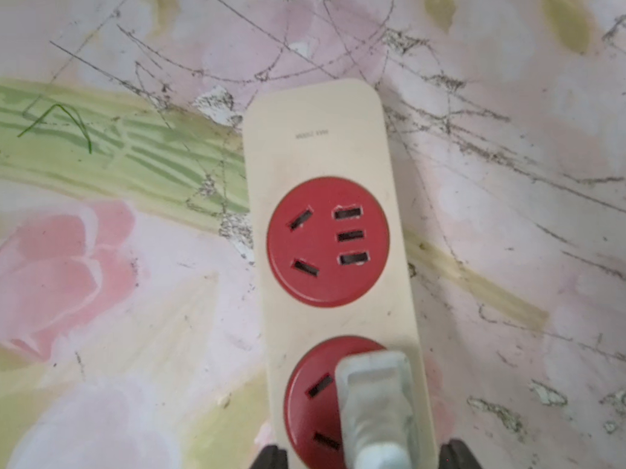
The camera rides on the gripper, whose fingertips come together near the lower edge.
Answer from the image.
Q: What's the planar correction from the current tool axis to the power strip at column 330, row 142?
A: 1.0 cm left / 5.5 cm up
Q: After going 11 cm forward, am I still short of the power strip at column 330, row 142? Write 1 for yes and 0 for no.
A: 0
